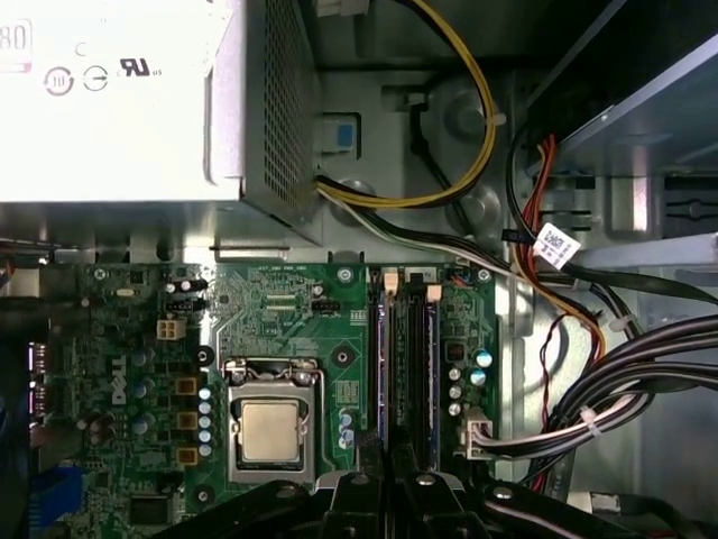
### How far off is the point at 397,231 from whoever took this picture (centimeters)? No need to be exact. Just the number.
23

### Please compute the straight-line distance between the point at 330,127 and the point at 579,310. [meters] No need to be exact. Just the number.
0.16

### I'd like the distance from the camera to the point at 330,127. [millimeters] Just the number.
247

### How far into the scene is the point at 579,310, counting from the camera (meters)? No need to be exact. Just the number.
0.21

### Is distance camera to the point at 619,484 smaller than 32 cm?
Yes.

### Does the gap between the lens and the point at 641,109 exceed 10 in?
No.

